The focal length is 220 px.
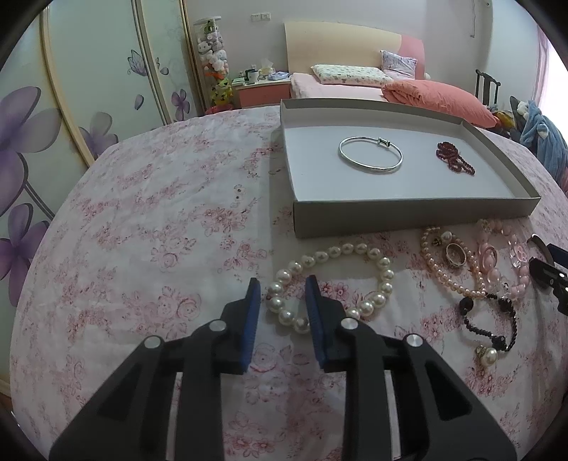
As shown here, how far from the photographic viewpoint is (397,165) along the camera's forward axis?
7.64 inches

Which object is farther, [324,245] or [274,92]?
[274,92]

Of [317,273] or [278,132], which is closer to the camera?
[317,273]

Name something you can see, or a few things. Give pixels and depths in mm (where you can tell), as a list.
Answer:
- white pearl bracelet (334, 284)
- black bead chain (493, 319)
- thin silver bangle (370, 154)
- orange quilt (437, 99): 815 mm
- dark red bead bracelet (455, 161)
- grey shallow box (408, 213): 132 mm

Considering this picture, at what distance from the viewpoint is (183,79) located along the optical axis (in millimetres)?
1353

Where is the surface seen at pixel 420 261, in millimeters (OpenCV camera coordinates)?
(98, 22, 132)

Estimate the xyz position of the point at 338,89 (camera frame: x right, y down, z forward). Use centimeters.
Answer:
(40.8, -104.3, 131.5)

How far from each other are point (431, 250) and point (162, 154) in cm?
33.0

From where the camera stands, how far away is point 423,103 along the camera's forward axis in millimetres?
840

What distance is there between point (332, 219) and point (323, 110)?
0.205 metres

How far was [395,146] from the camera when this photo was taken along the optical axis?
0.709 feet

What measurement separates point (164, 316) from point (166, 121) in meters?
1.526

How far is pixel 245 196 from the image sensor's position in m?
0.184

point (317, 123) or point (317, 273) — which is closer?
point (317, 273)

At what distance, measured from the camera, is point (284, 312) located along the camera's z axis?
0.382ft

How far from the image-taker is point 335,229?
144 millimetres

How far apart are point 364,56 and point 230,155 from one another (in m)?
2.220

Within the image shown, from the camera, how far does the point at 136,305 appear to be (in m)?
0.124
